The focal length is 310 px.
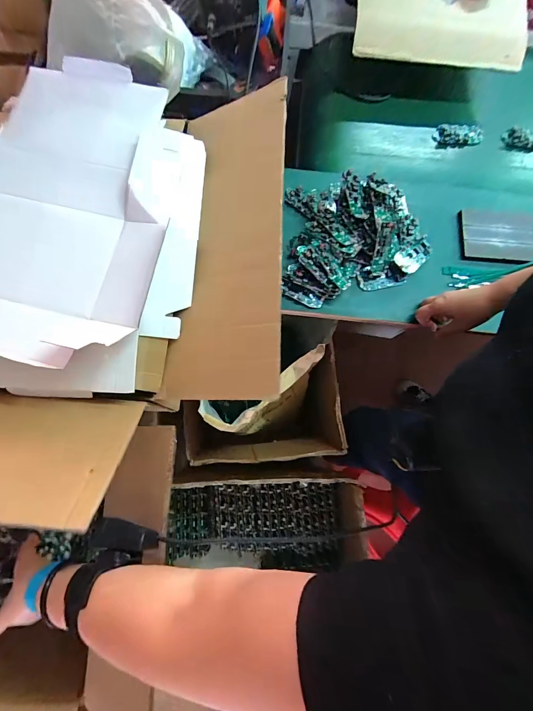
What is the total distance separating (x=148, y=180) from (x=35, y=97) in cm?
22.6

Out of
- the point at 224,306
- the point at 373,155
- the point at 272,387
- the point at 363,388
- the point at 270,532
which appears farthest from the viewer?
the point at 363,388

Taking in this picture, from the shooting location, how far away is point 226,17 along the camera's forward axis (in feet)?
1.920

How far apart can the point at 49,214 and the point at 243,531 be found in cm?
81.3

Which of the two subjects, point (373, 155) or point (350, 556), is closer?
point (373, 155)

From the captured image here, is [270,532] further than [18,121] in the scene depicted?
Yes

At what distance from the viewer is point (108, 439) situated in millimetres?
358

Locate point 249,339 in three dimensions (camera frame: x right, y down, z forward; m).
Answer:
(-0.024, -0.018, 0.395)

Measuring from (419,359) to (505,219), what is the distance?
1.331 feet

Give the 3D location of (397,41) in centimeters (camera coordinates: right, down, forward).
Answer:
(25.1, -61.8, 65.6)

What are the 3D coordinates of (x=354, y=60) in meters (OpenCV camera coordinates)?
(0.174, -0.609, 0.678)

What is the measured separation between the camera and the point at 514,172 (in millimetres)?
691

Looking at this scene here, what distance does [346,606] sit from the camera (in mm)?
178

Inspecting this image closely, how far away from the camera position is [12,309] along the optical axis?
372 mm

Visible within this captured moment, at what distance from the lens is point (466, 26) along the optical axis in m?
0.661

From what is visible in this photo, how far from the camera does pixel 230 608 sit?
206mm

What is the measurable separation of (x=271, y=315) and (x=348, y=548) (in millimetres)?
777

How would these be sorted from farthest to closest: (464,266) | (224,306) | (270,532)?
(270,532), (464,266), (224,306)

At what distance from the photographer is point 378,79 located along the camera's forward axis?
0.690 m

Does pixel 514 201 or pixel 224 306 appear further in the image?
pixel 514 201

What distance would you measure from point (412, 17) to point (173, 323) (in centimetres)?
76.5

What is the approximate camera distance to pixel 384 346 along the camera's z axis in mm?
963

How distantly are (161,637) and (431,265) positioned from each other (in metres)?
0.659
